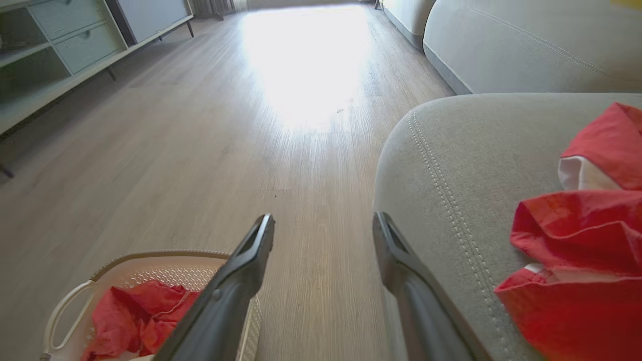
Which one's further back, the surface at 442,214 or the surface at 293,96?
surface at 293,96

closer to camera: the surface at 372,262 or the surface at 208,85?
surface at 372,262

closer one? the surface at 549,346 / the surface at 419,123
surface at 549,346

At what distance from the camera does the surface at 336,91 appear? Report lengths in m. Number only.
1.213

